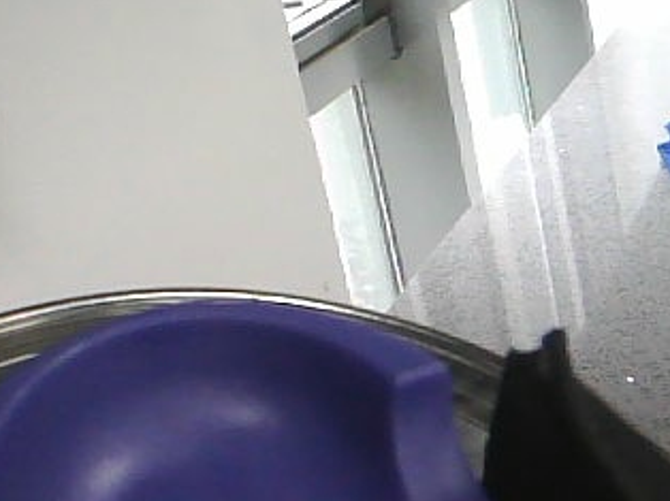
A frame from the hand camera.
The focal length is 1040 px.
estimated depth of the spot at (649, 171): 1.092 m
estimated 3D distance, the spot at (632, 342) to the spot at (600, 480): 0.750 m
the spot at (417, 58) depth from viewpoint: 1.720 m
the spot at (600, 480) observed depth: 0.083 m
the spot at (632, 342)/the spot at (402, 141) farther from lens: the spot at (402, 141)
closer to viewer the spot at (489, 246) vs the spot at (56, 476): the spot at (56, 476)
